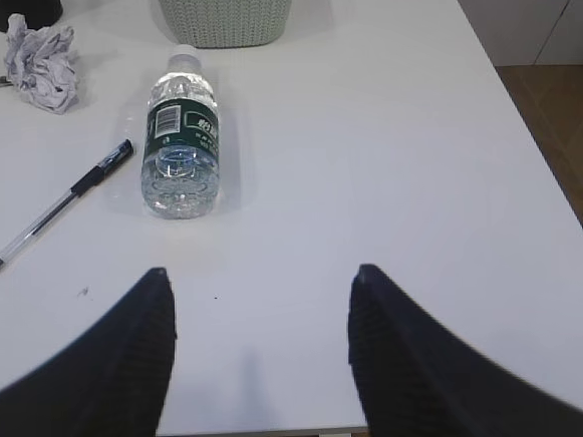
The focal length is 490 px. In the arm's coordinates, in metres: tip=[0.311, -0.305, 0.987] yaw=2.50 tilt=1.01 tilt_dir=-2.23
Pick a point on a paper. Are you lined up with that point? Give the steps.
Paper: at (37, 63)
Spot straight below the gripper: (246, 416)
Gap right in the image ≈ -0.195 m
Gap up in the image ≈ 0.305 m
Image right, in the arm's axes = (cos(yaw), sin(yaw)) = (cos(2.50), sin(2.50)) = (-0.801, 0.598)
Image up, in the arm's axes = (-sin(yaw), cos(yaw)) = (-0.598, -0.801)
Move = gap right * image right + gap up * image up = -0.195 * (-0.801, 0.598) + 0.305 * (-0.598, -0.801) = (-0.026, -0.361) m
Target = tip + move = (0.311, -0.305) + (-0.026, -0.361) = (0.285, -0.666) m
Distance to move = sqrt((-0.026)^2 + (-0.361)^2) = 0.362 m
Lined up (within 0.02 m)? 0.362 >= 0.02, so no
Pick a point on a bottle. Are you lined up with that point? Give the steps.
Bottle: at (180, 170)
Spot straight below the gripper: (246, 416)
Gap right in the image ≈ -0.049 m
Gap up in the image ≈ 0.161 m
Image right, in the arm's axes = (cos(yaw), sin(yaw)) = (cos(2.50), sin(2.50)) = (-0.801, 0.598)
Image up, in the arm's axes = (-sin(yaw), cos(yaw)) = (-0.598, -0.801)
Move = gap right * image right + gap up * image up = -0.049 * (-0.801, 0.598) + 0.161 * (-0.598, -0.801) = (-0.057, -0.158) m
Target = tip + move = (0.311, -0.305) + (-0.057, -0.158) = (0.254, -0.463) m
Distance to move = sqrt((-0.057)^2 + (-0.158)^2) = 0.168 m
Lined up (within 0.02 m)? 0.168 >= 0.02, so no
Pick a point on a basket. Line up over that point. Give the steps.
Basket: at (223, 1)
Spot straight below the gripper: (246, 416)
Gap right in the image ≈ -0.021 m
Gap up in the image ≈ 0.366 m
Image right, in the arm's axes = (cos(yaw), sin(yaw)) = (cos(2.50), sin(2.50)) = (-0.801, 0.598)
Image up, in the arm's axes = (-sin(yaw), cos(yaw)) = (-0.598, -0.801)
Move = gap right * image right + gap up * image up = -0.021 * (-0.801, 0.598) + 0.366 * (-0.598, -0.801) = (-0.202, -0.306) m
Target = tip + move = (0.311, -0.305) + (-0.202, -0.306) = (0.109, -0.611) m
Distance to move = sqrt((-0.202)^2 + (-0.306)^2) = 0.367 m
Lined up before moving (within 0.02 m)? 0.367 >= 0.02, so no
